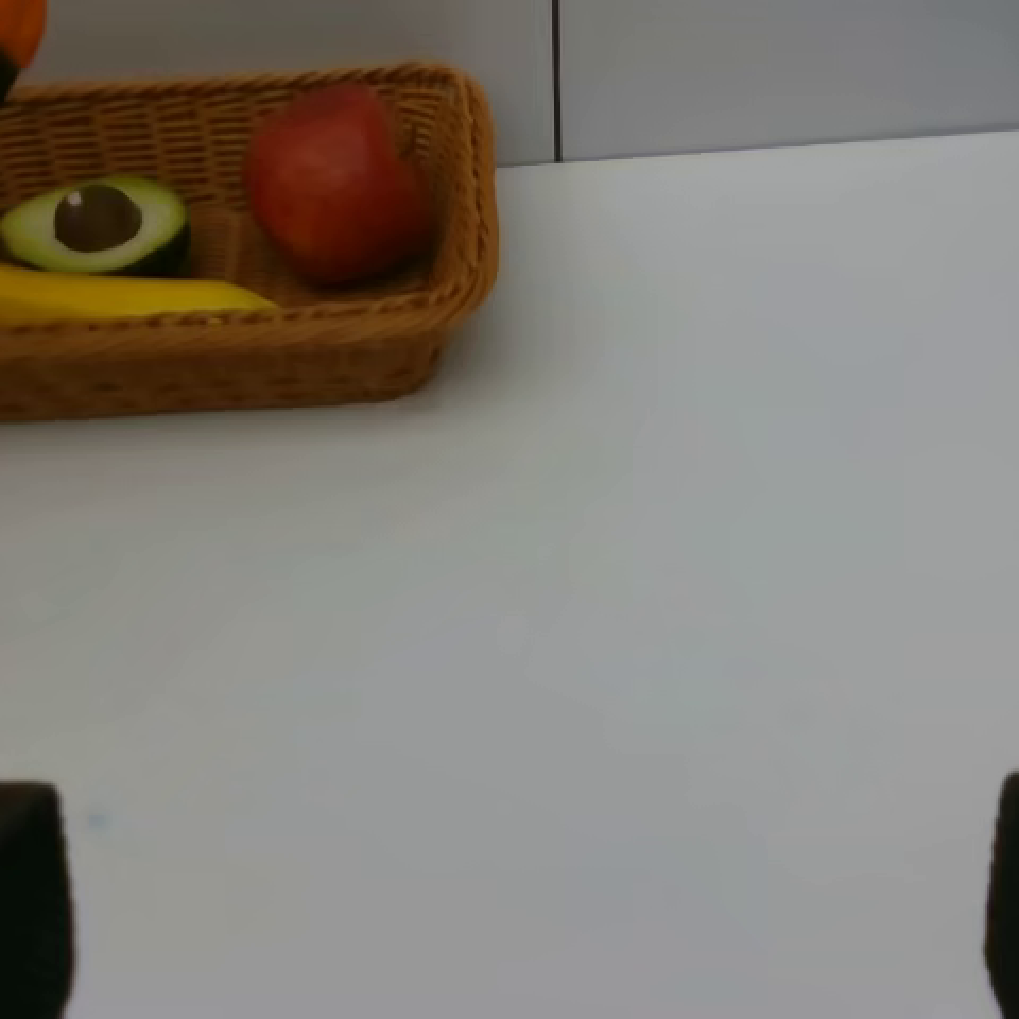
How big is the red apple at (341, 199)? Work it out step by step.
Actual span ≈ 7.8 cm
Edge pixels: (293, 103), (377, 272)
Span in the image = √((377 − 293)² + (272 − 103)²) = 189 px
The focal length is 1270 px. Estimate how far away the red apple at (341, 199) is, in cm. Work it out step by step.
Depth = focal length × actual span ÷ span in the image = 1270 × 7.8 ÷ 189 = 52.4 cm
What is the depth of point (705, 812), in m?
0.404
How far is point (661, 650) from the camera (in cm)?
44.8
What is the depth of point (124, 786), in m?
0.422
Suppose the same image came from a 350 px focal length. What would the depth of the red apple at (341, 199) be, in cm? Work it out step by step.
Depth = focal length × actual span ÷ span in the image = 350 × 7.8 ÷ 189 = 14.4 cm
